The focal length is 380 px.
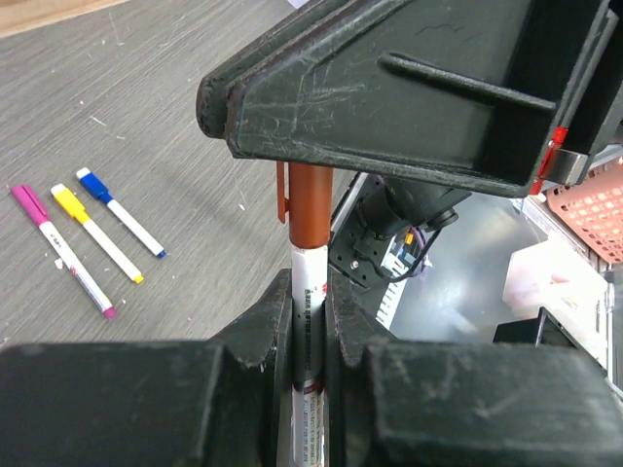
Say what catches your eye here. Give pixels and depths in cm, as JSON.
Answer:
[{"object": "salmon plastic basket", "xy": [594, 208], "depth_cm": 72.8}, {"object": "thin marker pen", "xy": [310, 290], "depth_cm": 10.7}]

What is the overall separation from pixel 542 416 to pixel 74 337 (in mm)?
366

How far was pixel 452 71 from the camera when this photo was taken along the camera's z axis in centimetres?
9.0

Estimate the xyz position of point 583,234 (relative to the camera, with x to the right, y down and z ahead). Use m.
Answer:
(0.564, 0.000, 0.783)

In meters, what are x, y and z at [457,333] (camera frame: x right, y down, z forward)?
(0.202, 0.137, 0.530)

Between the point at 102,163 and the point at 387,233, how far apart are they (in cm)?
33.5

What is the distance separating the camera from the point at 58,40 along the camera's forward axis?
0.40 metres

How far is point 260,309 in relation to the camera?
0.10 metres

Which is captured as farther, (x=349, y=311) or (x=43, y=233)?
(x=43, y=233)

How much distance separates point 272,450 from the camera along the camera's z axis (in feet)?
0.26

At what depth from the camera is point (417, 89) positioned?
0.284ft

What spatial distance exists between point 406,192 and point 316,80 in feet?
1.14

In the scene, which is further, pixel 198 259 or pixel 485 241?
pixel 485 241

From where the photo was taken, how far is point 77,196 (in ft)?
1.17

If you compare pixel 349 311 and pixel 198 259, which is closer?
pixel 349 311

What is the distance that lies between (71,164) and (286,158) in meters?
0.37

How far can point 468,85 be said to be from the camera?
8.9cm

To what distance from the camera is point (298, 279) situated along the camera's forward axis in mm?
107
